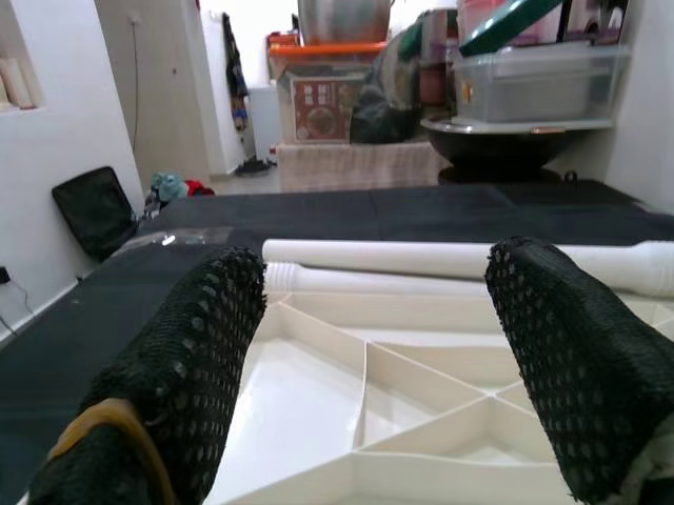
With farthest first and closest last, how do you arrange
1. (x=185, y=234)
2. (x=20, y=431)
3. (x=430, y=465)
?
1. (x=185, y=234)
2. (x=20, y=431)
3. (x=430, y=465)

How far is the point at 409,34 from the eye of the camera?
1.09 m

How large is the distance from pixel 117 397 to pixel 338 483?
19.2 cm

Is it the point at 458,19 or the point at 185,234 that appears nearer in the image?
the point at 185,234

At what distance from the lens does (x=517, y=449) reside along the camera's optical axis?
0.795ft

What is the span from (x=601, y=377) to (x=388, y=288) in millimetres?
319

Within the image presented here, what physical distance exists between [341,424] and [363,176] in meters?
0.97

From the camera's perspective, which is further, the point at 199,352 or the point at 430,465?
the point at 430,465

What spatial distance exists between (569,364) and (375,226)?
0.55m

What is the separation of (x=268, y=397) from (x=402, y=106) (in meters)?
1.00

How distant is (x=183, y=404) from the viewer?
2.40 inches

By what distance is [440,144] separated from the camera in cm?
90.5

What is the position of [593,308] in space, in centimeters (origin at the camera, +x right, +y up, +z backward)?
(3.9, -0.9, -6.7)

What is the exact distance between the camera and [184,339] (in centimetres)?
6.4

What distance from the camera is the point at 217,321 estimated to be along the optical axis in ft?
0.25

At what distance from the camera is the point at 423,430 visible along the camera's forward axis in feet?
0.78

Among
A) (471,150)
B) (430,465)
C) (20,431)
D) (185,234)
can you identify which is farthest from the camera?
(471,150)

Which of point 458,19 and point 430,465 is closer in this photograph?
point 430,465

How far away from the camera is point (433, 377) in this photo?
0.28 meters

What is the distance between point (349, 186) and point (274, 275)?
2.771 ft

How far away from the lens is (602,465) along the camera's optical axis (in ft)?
0.20

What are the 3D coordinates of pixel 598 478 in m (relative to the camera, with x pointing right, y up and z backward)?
(0.038, -0.034, -0.064)

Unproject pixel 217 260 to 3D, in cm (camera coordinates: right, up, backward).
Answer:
(-2.4, -0.2, -8.4)
